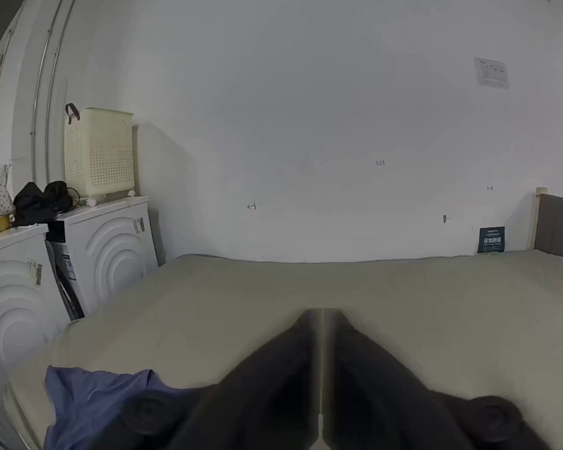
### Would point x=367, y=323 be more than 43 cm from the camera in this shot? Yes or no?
Yes

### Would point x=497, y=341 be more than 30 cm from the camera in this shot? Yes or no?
Yes

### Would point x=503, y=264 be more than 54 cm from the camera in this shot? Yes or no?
Yes

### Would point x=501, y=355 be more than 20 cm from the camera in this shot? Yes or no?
Yes

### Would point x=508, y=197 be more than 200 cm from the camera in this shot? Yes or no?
No

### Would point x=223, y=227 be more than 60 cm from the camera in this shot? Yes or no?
Yes

